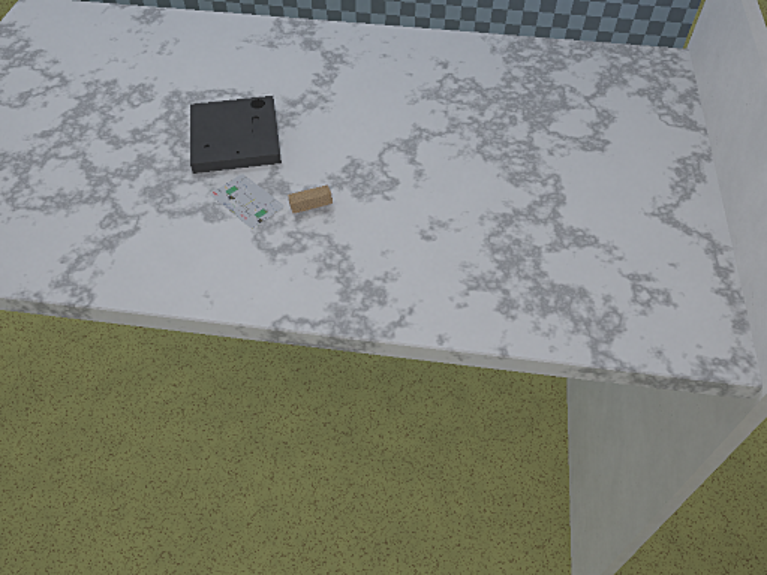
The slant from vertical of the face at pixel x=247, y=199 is 90°.
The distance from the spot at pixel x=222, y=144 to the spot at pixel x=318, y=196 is 6.6 inches.
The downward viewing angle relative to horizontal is 53°.
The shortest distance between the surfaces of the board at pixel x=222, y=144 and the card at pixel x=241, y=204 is 0.5 inches.
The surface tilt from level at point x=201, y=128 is 0°.
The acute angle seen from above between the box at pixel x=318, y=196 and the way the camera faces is 70°.
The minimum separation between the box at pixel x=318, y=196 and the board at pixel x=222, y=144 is 3.1 inches.
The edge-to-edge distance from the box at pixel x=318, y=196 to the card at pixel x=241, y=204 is 0.3 inches.
